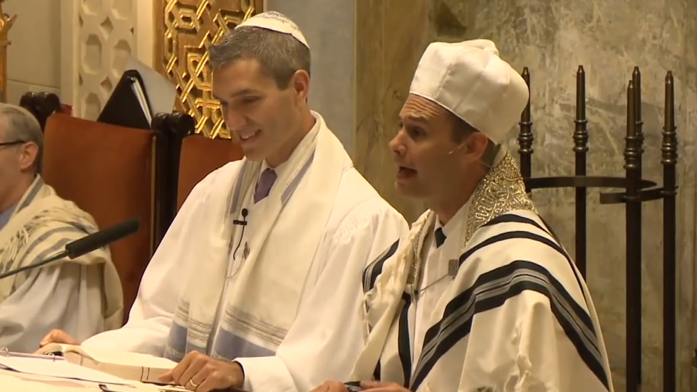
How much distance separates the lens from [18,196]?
387 inches

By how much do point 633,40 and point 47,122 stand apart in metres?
2.23

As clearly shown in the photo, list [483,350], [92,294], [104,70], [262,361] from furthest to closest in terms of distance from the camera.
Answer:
[104,70] > [92,294] > [262,361] > [483,350]

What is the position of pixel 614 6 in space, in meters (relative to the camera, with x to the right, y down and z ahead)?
(0.98, -0.69, 10.19)

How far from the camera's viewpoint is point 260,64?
283 inches

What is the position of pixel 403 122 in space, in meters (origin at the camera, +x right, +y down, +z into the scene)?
(0.12, -0.16, 5.89)

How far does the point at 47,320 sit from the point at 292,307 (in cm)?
195

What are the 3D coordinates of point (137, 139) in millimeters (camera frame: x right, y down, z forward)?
(-759, -202, 9983)

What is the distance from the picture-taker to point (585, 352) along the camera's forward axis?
217 inches

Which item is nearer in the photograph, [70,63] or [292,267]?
[292,267]

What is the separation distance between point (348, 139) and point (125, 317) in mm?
1107

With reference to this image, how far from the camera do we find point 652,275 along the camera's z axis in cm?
1010

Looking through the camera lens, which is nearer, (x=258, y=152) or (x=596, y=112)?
(x=258, y=152)

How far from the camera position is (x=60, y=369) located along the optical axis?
5997 mm

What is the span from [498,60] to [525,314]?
0.74 meters

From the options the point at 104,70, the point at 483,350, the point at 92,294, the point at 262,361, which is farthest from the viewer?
the point at 104,70

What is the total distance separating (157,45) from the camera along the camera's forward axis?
1314cm

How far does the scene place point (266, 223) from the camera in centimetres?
749

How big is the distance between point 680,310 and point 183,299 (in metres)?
2.69

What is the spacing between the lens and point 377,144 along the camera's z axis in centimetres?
1052

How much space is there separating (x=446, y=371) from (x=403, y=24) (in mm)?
4997

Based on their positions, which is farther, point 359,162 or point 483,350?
point 359,162

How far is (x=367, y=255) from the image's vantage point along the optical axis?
711 centimetres
